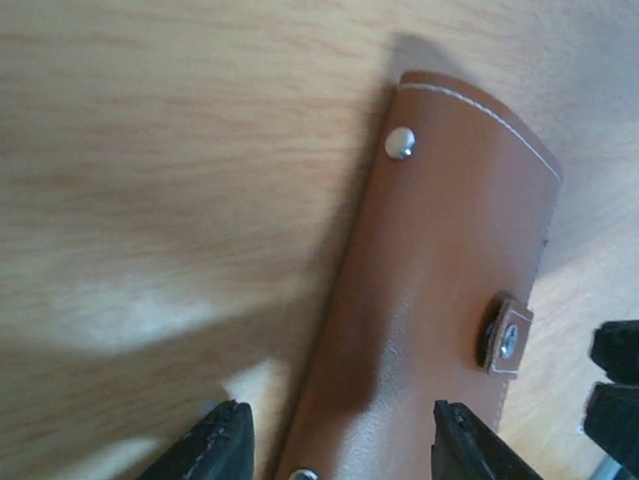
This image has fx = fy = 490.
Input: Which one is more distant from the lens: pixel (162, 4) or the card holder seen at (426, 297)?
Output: the card holder seen at (426, 297)
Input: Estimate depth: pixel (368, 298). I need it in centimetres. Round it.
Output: about 10 centimetres
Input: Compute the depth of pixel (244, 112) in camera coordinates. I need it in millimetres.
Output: about 84 millimetres
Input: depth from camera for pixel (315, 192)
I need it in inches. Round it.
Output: about 4 inches
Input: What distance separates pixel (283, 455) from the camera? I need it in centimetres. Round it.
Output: about 10 centimetres
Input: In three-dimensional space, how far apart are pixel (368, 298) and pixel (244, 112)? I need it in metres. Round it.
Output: about 0.04 metres
